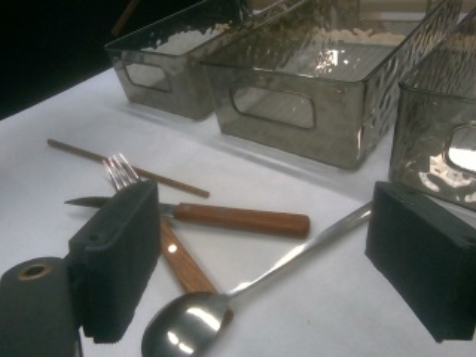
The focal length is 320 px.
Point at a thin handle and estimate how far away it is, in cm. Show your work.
Pixel: (194, 281)
Endpoints: (171, 268), (190, 254)
Size in pixels = sqrt((190 - 171)^2 + (268 - 254)^2) = 24 px
Real size: about 1.5 cm
Distance from the camera = focal length * real size / size in pixels = 320 * 1.5 / 24 = 20.0 cm
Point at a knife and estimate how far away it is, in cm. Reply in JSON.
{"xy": [277, 223], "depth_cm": 21.7}
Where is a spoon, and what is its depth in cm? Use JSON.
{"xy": [183, 329], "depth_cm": 17.5}
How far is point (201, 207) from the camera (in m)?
0.240
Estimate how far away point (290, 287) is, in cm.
19.3
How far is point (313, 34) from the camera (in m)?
0.430
